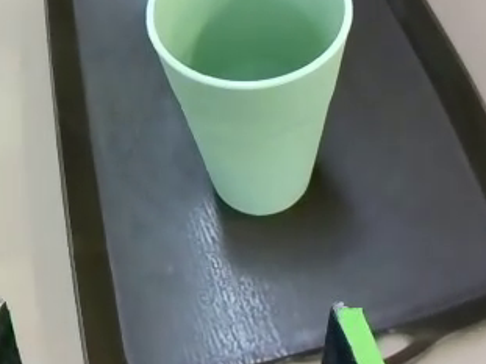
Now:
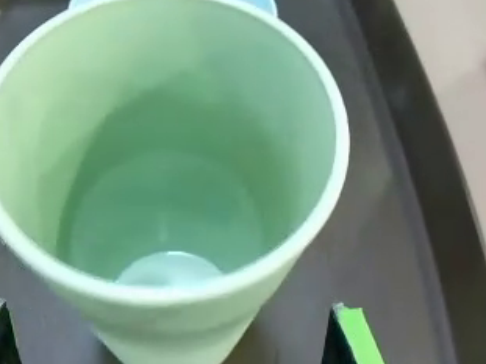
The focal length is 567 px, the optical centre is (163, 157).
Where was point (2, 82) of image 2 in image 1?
[152, 3]
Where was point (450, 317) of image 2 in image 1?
[462, 143]
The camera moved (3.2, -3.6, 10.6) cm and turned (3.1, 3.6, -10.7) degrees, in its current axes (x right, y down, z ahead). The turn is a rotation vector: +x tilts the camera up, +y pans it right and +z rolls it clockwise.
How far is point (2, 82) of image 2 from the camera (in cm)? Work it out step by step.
Same point in image 1: (152, 3)
Lens distortion: too large to triangulate
Depth ≈ 13.6 cm
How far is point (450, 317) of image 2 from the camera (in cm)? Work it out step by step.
Same point in image 1: (462, 143)
Lens distortion: too large to triangulate
Depth ≈ 25.2 cm
